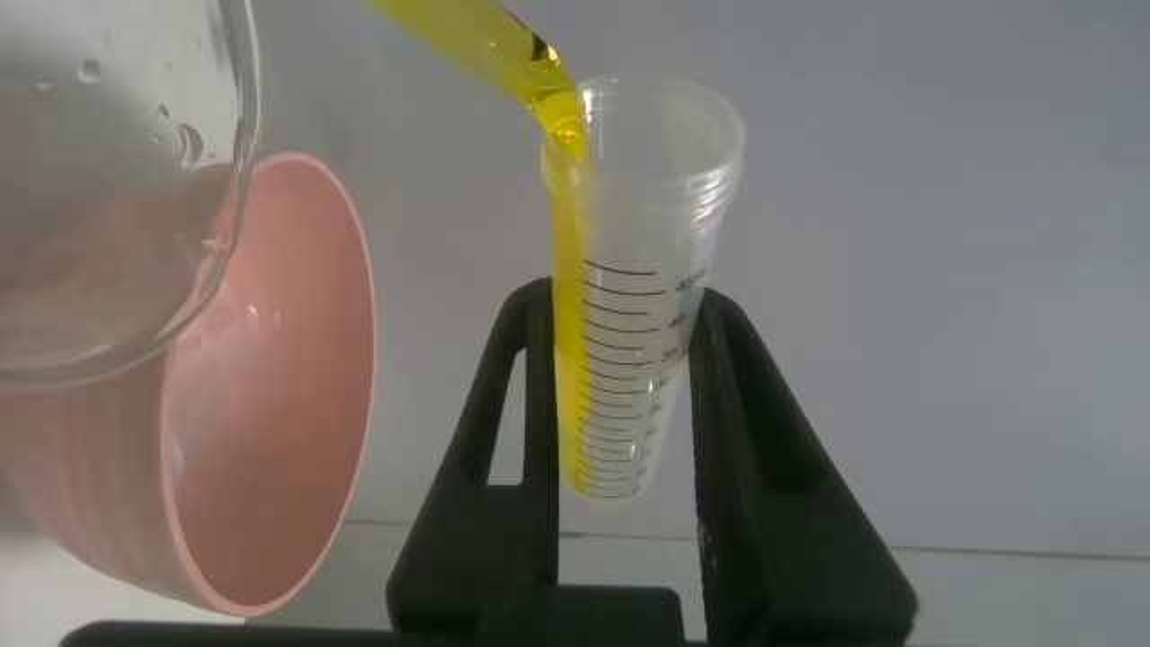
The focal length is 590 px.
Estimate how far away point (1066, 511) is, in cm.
37.2
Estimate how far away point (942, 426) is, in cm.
34.7
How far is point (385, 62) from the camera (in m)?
0.254
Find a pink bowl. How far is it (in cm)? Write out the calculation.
Position in the image: (202, 513)
Edge pixels: (78, 556), (370, 295)
Apparent size = √((370 - 78)² + (556 - 295)²) = 392 px
Physical size ≈ 13.8 cm
Depth = focal length · physical size / apparent size = 590 · 13.8 / 392 = 20.8 cm
